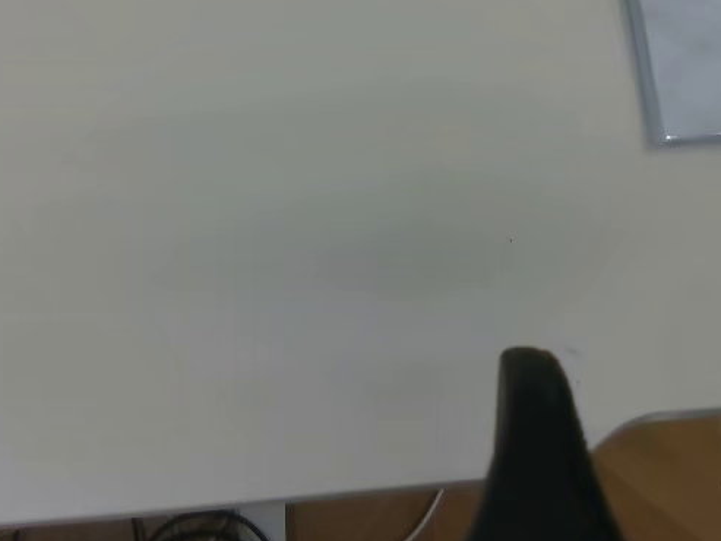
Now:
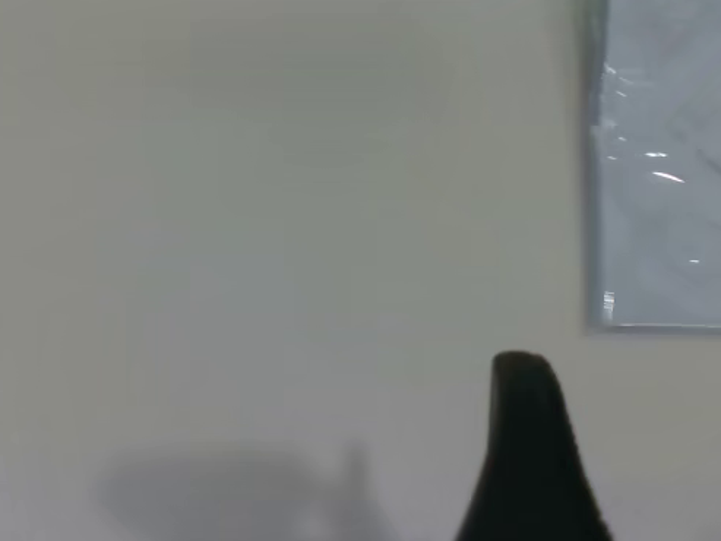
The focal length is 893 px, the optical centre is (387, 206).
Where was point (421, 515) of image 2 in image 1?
[499, 314]
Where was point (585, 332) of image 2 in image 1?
[647, 150]
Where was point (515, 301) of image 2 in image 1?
[571, 128]
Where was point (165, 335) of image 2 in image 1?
[246, 183]
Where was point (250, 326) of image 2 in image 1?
[322, 170]
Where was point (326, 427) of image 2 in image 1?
[401, 247]
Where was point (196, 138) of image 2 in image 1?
[261, 25]
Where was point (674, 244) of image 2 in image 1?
out of view
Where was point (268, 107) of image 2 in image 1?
out of view
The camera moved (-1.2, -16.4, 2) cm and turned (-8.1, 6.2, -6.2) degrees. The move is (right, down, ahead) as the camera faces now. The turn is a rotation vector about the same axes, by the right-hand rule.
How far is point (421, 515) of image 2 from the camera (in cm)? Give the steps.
In image 1: (499, 314)
Lens distortion: small
With the camera's turn undone = (499, 314) rotated by (8.1, -6.2, 6.2) degrees = (396, 193)
Shift in y = 193 - 515 = -322 px
Pixels from centre = 193 - 206 = -13 px
Depth = (focal length × move down - pixels from centre × move ahead) / shift = (893 × (-16.4) - (-13) × 2) / (-322) = (-14645.2 - (-26)) / (-322) = -14619.2 / (-322) = 45.4 cm
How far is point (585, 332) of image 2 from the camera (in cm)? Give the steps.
In image 1: (647, 150)
Lens distortion: small
With the camera's turn undone = (647, 150) rotated by (8.1, -6.2, 6.2) degrees = (560, 48)
Shift in y = 48 - 332 = -284 px
Pixels from centre = 48 - 206 = -158 px
Depth = (focal length × move down - pixels from centre × move ahead) / shift = (893 × (-16.4) - (-158) × 2) / (-284) = (-14645.2 - (-316)) / (-284) = -14329.2 / (-284) = 50.5 cm
